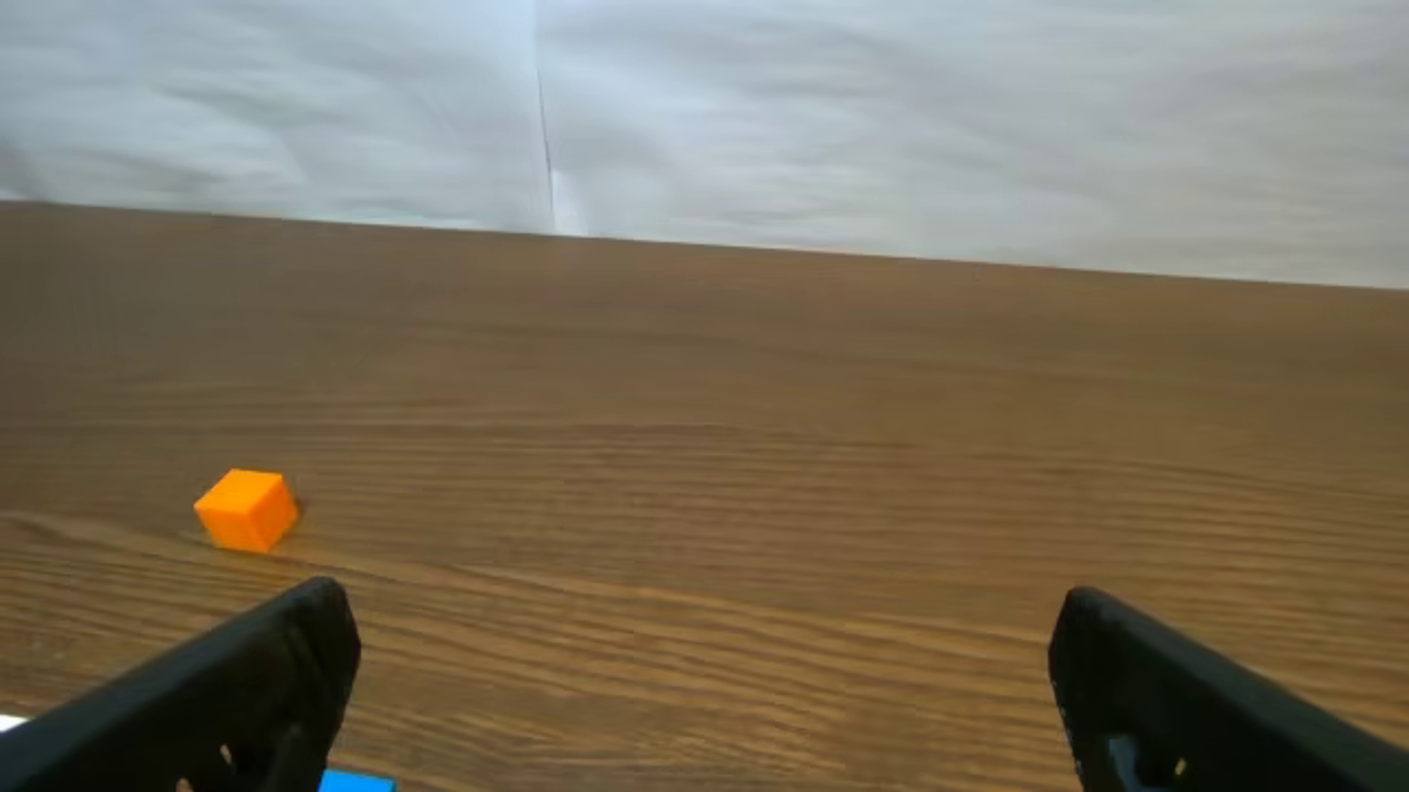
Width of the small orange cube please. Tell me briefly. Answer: The small orange cube is approximately 4.0 centimetres in width.
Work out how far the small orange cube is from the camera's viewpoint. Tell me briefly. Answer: The distance from the camera to the small orange cube is 31.9 centimetres.
